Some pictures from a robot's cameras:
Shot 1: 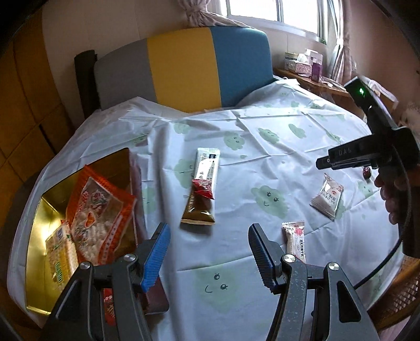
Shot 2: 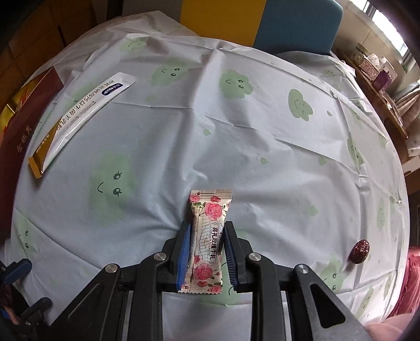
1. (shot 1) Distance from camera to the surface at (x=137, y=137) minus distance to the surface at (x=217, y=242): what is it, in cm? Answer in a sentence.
The depth gap between the surface at (x=217, y=242) and the farther surface at (x=137, y=137) is 19.2 cm.
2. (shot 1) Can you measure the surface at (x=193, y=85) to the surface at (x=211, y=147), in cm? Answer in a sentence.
A straight line from the surface at (x=193, y=85) to the surface at (x=211, y=147) would be 68.7 cm long.
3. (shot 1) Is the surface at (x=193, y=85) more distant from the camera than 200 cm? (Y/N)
N
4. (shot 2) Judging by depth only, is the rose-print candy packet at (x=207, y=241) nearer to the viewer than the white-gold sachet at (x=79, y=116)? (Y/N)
Y
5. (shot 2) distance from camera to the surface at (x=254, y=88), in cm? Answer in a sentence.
The surface at (x=254, y=88) sits 18.2 cm from the camera.
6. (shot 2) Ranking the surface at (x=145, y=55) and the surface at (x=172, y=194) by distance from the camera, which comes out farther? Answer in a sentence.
Of the surface at (x=145, y=55) and the surface at (x=172, y=194), the camera is farther from the surface at (x=145, y=55).
